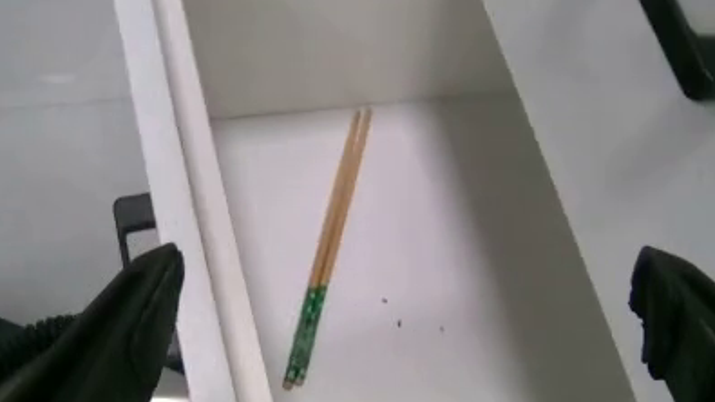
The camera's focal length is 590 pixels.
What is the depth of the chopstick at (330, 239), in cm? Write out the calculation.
Real span ≈ 21.9 cm
Edge pixels: (293, 385), (363, 109)
Apparent span = sqrt((363 - 293)^2 + (385 - 109)^2) = 285 px
Depth = focal length * real span / apparent span = 590 * 21.9 / 285 = 45.3 cm
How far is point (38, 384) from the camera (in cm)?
8.2
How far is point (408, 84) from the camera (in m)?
0.46
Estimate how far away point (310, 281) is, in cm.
42.9
